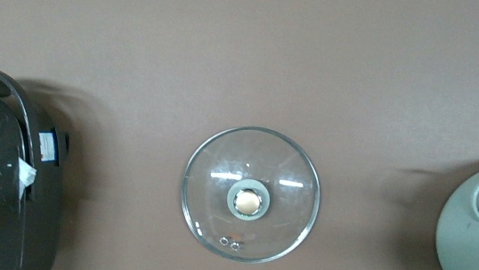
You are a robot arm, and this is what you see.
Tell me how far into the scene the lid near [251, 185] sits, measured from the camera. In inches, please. about 22.3 in
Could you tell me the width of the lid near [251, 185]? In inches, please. about 9.5 in
